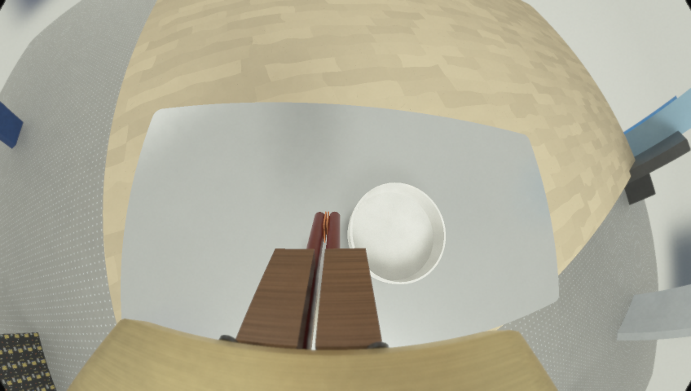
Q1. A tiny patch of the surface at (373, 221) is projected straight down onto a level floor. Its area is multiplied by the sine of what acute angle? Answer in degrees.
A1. 90 deg

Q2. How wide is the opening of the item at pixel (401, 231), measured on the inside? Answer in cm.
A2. 8.8 centimeters

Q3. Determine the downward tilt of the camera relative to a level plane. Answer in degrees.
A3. 70 deg

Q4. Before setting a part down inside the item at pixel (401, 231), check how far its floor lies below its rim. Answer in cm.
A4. 1.9 centimeters

